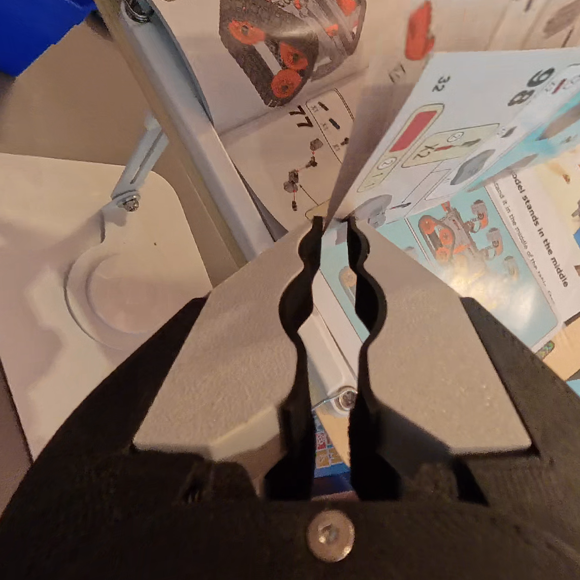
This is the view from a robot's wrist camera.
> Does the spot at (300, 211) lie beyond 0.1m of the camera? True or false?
True
